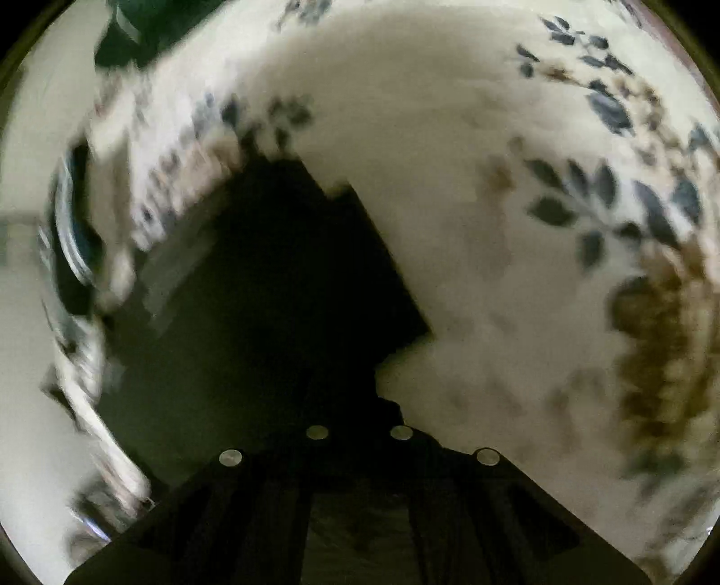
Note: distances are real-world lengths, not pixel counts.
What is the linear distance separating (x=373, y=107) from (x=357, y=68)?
0.039 metres

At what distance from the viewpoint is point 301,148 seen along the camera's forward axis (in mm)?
160

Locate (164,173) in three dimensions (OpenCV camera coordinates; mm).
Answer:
(-192, -122, 205)

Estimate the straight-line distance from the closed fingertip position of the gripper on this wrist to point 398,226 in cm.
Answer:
8.0

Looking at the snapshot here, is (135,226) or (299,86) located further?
(135,226)

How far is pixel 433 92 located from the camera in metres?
0.127

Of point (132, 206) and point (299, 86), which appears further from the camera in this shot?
point (132, 206)

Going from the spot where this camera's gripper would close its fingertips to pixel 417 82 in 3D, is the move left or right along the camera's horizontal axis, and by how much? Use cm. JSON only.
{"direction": "right", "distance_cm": 3.5}

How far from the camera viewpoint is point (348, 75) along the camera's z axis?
14.2 cm

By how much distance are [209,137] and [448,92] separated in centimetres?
19.2

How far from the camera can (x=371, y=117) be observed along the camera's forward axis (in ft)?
0.469

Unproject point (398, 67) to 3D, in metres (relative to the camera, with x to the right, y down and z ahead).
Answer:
(0.026, -0.147, 0.130)

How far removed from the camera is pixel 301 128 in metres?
0.159

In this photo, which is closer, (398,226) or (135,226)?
(398,226)

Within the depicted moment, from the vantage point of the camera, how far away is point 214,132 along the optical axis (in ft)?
0.596

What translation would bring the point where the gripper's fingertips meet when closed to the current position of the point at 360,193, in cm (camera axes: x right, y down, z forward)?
(0.0, -9.6, 2.3)

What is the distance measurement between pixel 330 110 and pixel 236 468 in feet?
0.632

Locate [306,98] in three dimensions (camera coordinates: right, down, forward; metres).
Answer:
(-0.037, -0.139, 0.155)

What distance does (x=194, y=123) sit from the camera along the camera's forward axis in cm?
19.0

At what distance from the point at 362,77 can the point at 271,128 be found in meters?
0.074

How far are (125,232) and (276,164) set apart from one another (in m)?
0.219

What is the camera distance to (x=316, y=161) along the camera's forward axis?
0.158 m

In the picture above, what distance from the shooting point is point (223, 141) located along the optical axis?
179 millimetres

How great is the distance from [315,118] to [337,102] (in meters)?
0.018
